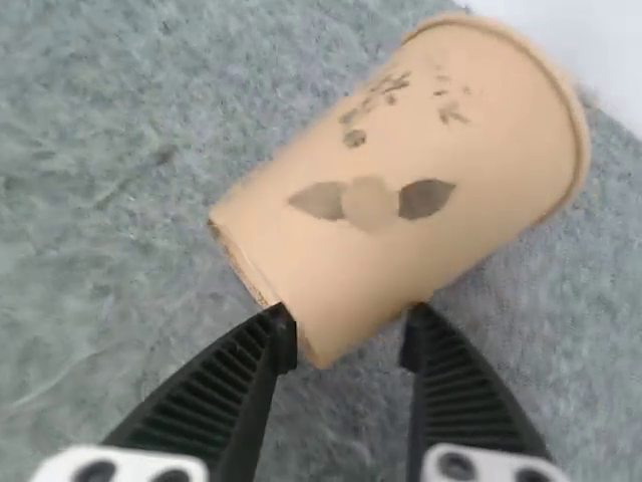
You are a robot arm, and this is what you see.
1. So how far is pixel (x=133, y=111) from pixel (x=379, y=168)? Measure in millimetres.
Best guess: 109 millimetres.
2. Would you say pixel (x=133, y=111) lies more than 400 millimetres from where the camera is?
No.
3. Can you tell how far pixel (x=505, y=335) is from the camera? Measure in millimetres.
I'd say 181 millimetres.
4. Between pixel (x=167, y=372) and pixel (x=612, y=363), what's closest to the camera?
Pixel (x=167, y=372) is closest.
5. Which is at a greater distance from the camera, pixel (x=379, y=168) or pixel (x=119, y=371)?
Pixel (x=119, y=371) is farther.
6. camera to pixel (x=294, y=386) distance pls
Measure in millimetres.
That's 157 millimetres.
